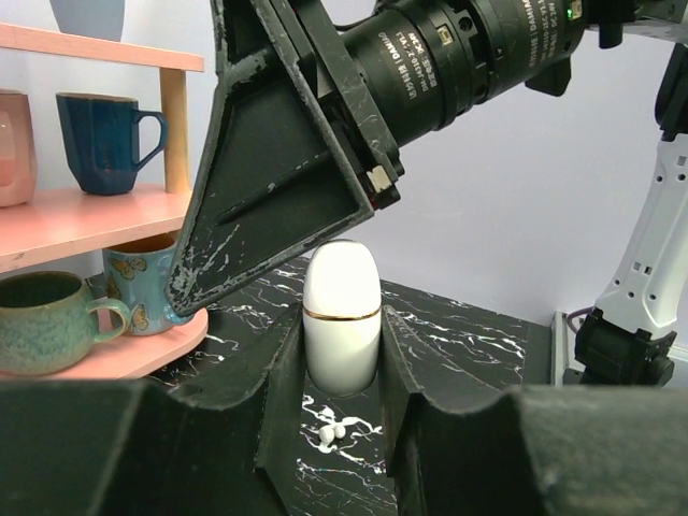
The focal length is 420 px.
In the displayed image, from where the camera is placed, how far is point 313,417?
47.1 centimetres

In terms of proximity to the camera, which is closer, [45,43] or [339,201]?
[339,201]

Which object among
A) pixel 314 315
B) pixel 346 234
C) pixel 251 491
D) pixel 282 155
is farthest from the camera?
pixel 346 234

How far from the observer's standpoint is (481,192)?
787 millimetres

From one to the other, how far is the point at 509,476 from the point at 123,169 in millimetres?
561

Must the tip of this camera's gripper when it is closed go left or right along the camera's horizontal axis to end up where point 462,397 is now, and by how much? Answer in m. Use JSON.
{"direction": "right", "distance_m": 0.022}

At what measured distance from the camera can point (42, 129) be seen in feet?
1.945

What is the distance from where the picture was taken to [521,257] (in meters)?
0.794

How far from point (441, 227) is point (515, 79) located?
658 mm

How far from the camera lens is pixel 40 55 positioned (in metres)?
0.567

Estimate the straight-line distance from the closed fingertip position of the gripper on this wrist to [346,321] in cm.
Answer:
3.5

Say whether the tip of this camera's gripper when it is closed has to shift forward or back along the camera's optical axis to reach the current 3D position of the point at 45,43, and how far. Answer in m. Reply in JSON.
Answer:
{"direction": "forward", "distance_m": 0.163}

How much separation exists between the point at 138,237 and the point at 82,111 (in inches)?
6.30

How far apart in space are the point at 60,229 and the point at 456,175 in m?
0.641

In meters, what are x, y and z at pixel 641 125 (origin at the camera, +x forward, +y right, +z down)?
(0.663, 0.473, -0.219)

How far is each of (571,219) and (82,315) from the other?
75.8 cm

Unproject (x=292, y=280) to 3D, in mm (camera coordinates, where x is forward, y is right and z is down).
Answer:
(797, -100, 34)

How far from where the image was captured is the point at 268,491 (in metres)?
0.069

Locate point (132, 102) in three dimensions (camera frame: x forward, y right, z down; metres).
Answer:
(0.484, -0.248, -0.186)

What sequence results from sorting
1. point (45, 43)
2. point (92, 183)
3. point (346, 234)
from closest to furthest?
point (45, 43), point (92, 183), point (346, 234)

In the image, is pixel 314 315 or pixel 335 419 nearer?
pixel 314 315

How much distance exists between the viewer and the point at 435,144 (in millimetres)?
793

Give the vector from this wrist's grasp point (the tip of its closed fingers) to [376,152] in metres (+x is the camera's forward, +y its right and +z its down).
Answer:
(0.009, 0.014, -0.061)

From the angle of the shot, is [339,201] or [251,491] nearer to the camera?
[251,491]

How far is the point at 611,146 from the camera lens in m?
0.687

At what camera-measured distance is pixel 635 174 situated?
0.686m

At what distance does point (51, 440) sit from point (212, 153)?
121 mm
